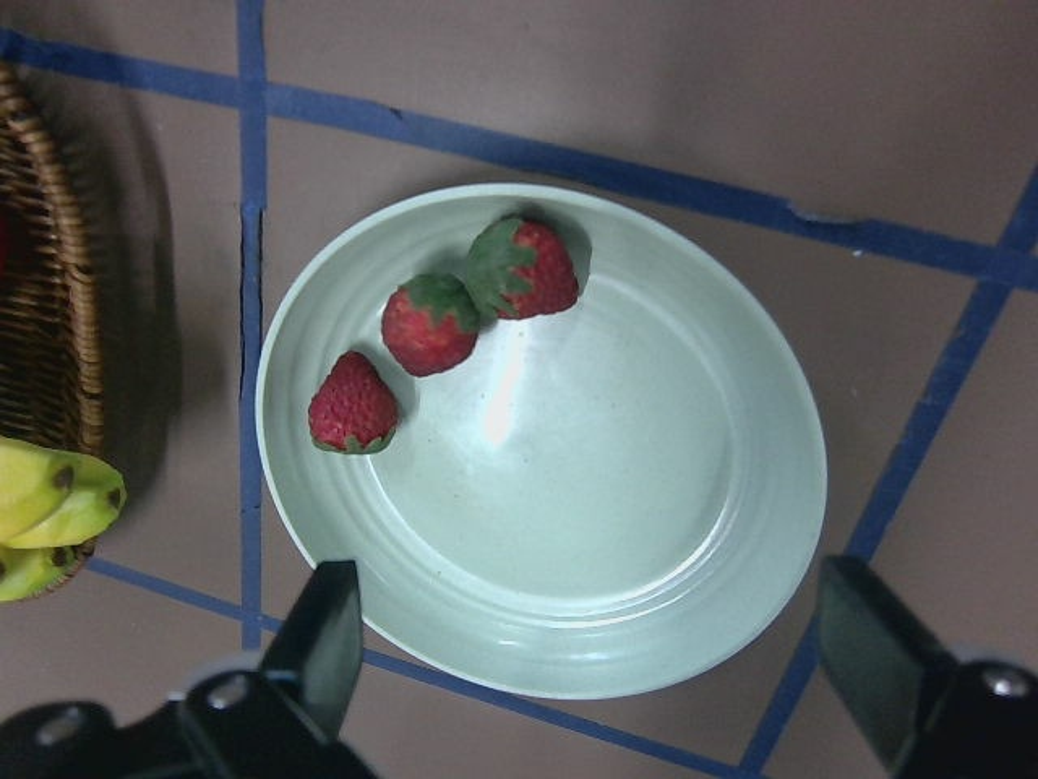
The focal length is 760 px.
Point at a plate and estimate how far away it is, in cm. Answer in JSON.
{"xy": [586, 518], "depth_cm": 27.8}
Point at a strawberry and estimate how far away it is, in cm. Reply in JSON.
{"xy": [430, 317], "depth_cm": 23.6}
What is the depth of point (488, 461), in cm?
27.8
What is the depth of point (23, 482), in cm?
22.6
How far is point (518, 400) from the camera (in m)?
0.264
